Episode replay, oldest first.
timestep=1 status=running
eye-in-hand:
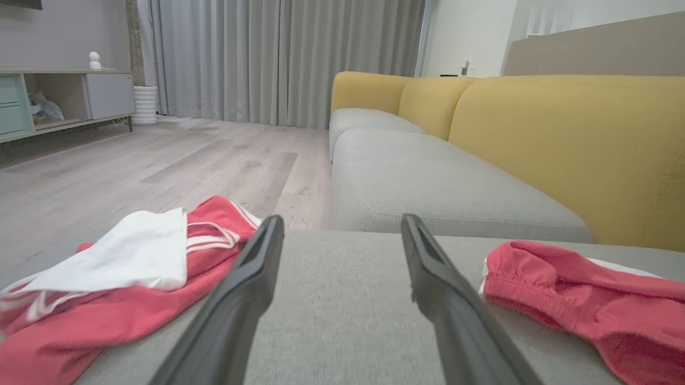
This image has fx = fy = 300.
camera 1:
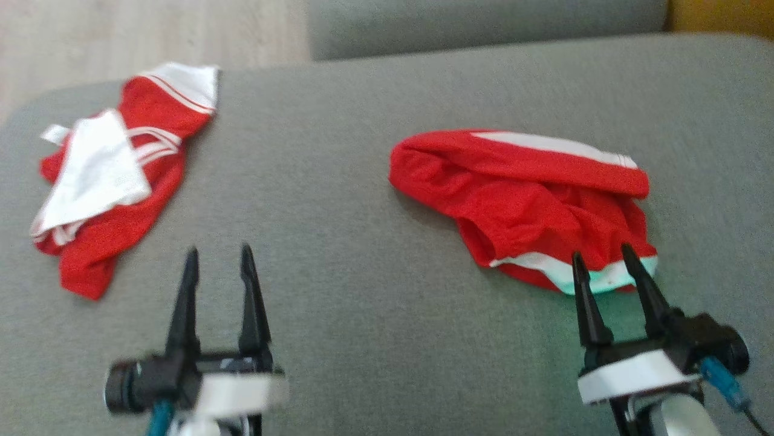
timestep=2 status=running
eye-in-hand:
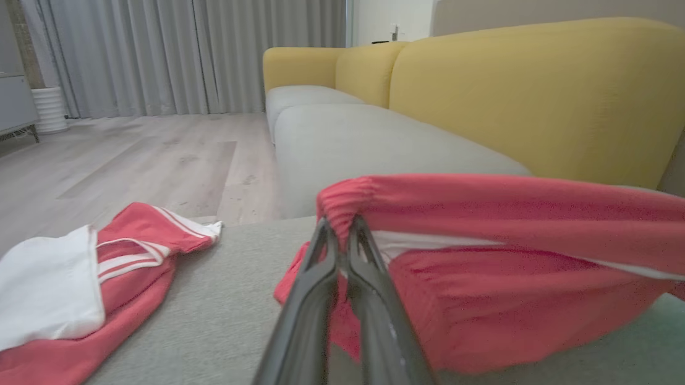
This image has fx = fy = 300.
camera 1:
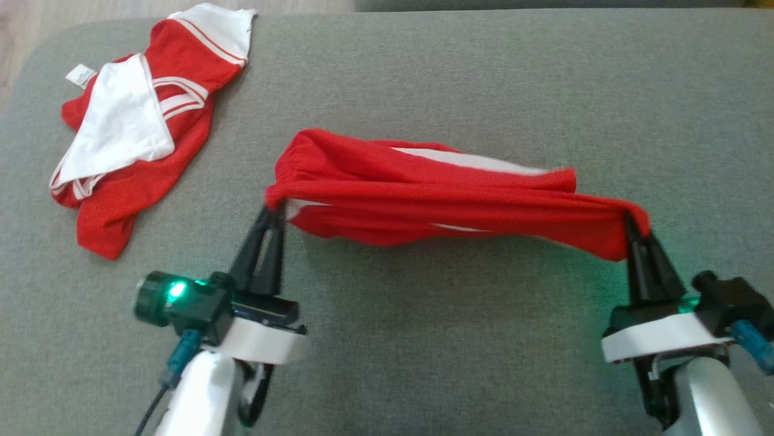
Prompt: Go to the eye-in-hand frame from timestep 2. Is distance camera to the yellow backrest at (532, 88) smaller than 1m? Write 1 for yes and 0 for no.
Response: 1

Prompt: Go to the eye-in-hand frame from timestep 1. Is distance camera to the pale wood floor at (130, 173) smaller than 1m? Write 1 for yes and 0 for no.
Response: 0

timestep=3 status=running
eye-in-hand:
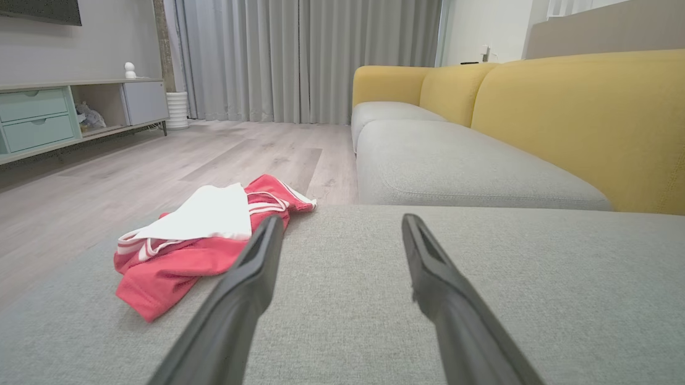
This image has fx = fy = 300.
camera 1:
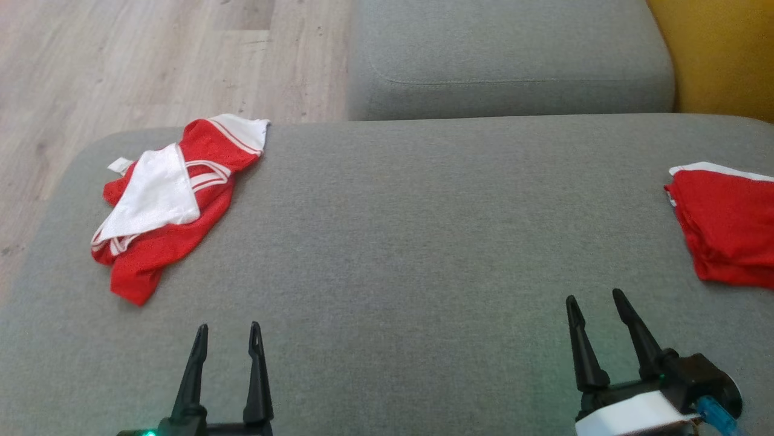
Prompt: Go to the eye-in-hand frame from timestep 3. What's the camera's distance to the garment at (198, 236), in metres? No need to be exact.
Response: around 0.3m

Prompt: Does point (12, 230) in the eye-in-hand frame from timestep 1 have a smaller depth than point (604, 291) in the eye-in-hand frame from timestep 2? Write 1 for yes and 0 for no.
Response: 0

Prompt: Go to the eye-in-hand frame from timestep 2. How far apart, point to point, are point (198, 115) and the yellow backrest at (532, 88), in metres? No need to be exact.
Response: around 3.2m

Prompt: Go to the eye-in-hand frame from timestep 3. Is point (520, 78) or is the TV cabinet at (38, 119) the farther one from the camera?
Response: the TV cabinet at (38, 119)

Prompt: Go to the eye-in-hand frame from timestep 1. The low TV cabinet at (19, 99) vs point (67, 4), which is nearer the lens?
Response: the low TV cabinet at (19, 99)

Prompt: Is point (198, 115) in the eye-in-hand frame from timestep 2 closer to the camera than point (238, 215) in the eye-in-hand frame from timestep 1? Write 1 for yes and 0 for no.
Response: 0

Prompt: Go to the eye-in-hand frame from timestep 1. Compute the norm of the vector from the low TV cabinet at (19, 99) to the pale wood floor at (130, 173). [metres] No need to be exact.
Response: around 0.7m

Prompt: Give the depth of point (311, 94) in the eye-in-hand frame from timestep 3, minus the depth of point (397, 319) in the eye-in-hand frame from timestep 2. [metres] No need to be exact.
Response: 3.5m

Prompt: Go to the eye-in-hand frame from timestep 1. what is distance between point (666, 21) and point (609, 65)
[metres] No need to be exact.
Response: around 0.2m

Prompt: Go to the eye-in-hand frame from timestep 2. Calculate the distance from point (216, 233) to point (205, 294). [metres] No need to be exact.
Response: around 0.1m

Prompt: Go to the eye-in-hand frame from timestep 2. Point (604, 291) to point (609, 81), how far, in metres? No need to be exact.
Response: around 0.7m

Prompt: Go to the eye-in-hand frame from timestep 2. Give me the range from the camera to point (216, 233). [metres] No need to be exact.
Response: around 0.4m

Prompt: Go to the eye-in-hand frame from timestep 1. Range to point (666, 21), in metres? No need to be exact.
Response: around 0.9m

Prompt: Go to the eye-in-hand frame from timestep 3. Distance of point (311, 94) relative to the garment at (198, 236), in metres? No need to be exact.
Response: around 3.5m

